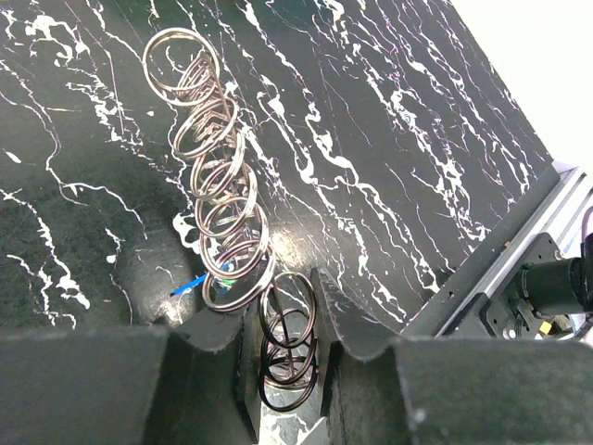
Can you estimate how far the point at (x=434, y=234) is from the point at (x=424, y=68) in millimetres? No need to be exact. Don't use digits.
two hundred forty-three millimetres
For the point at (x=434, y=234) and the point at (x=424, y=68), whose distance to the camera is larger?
the point at (x=424, y=68)
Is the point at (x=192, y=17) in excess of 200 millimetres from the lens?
yes
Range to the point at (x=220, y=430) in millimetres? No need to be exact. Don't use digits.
sixty-five millimetres
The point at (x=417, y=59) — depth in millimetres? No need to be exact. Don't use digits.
four hundred ninety-three millimetres
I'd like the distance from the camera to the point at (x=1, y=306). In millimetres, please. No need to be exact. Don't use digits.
two hundred twenty-one millimetres
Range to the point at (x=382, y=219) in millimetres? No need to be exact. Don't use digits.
three hundred eighty-one millimetres
